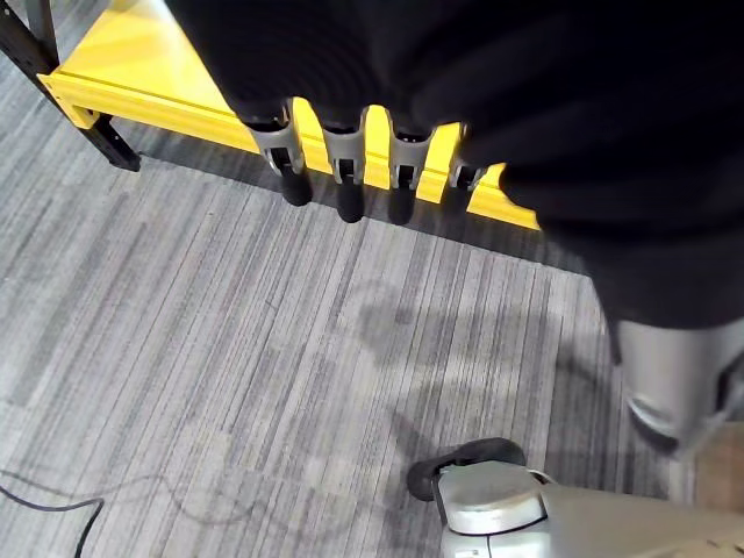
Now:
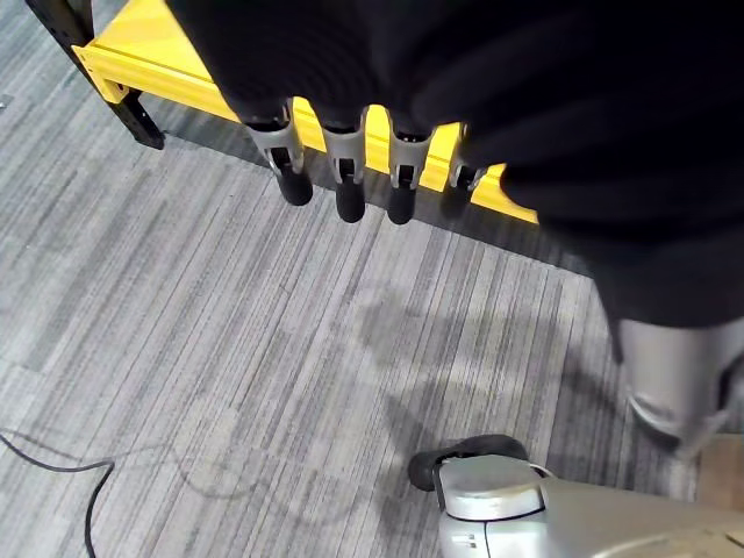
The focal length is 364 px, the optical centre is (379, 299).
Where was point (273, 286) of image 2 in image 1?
[259, 303]
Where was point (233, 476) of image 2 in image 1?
[228, 500]
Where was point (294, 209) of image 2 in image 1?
[278, 223]
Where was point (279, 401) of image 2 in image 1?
[272, 420]
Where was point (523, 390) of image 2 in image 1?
[518, 390]
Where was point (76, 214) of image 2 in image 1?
[53, 243]
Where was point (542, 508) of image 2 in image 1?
[544, 517]
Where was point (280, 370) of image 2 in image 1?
[271, 388]
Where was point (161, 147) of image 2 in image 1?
[136, 168]
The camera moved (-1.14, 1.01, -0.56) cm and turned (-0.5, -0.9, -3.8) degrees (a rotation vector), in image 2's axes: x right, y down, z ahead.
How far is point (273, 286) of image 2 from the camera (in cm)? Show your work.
Match in image 1: (259, 303)
Lens distortion: small
Corrected for the turn = (259, 303) rotated by (0.5, 0.9, 3.8) degrees = (265, 292)
Shift in x = 265 - 273 = -8 px, too small to triangulate
Depth ≈ 63.5 cm
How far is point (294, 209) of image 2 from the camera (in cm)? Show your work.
Match in image 1: (278, 223)
Lens distortion: small
Corrected for the turn = (278, 223) rotated by (0.5, 0.9, 3.8) degrees = (289, 214)
Shift in x = 289 - 294 = -5 px, too small to triangulate
Depth ≈ 68.0 cm
